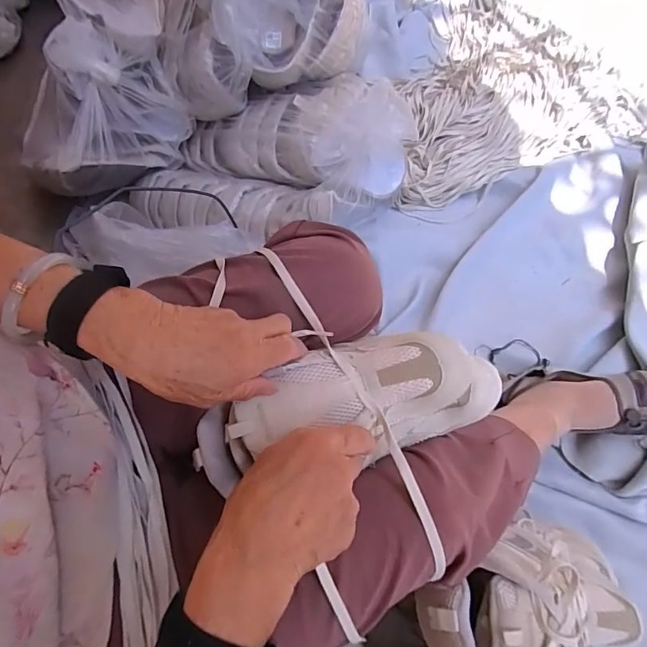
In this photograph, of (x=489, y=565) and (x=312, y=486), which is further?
(x=489, y=565)

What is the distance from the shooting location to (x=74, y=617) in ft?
0.97

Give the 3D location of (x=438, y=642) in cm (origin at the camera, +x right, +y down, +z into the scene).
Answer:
(9.7, 27.8, 42.5)

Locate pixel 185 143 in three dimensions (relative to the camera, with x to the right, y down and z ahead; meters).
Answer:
(-0.263, -0.342, 0.781)

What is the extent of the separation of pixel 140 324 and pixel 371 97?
0.58 m

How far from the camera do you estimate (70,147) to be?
656mm

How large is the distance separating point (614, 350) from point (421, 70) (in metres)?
0.69

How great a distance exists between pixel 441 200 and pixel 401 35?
0.46 meters

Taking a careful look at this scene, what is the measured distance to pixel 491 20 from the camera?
1.03 m

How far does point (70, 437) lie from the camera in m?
0.32

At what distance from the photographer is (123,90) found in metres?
0.67

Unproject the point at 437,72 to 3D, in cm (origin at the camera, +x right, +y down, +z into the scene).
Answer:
(24.6, -56.4, 97.6)

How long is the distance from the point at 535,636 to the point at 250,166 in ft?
2.29

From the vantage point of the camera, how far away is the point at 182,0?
26.84 inches

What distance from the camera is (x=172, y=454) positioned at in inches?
17.17

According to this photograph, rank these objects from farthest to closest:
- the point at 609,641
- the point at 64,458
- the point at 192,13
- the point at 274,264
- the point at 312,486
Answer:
the point at 192,13, the point at 609,641, the point at 274,264, the point at 64,458, the point at 312,486

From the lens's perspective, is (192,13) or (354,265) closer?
(354,265)

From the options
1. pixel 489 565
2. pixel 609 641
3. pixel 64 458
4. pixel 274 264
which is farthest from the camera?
pixel 609 641

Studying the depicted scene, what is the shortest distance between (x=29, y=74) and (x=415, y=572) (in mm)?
1408

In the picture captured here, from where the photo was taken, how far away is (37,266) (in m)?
0.27

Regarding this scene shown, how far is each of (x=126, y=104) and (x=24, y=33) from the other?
0.76 m

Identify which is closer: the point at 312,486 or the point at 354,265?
the point at 312,486

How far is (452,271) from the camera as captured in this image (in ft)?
2.70
